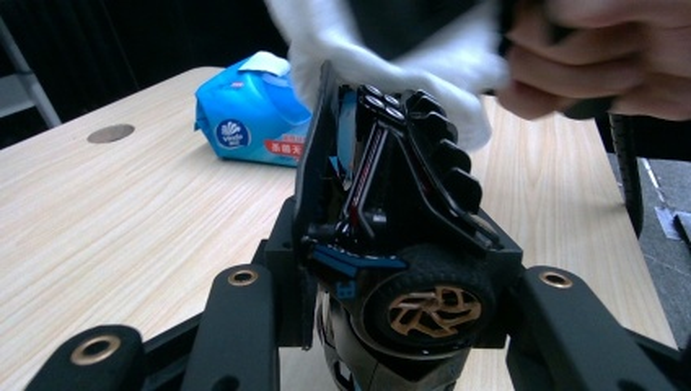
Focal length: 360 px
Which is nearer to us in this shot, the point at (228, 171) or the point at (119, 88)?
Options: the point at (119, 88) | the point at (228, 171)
the point at (228, 171)

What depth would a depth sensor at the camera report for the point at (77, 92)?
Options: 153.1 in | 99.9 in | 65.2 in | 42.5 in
65.2 in

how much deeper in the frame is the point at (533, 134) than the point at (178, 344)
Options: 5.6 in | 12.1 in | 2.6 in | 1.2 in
12.1 in

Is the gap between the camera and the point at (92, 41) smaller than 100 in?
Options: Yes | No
Yes

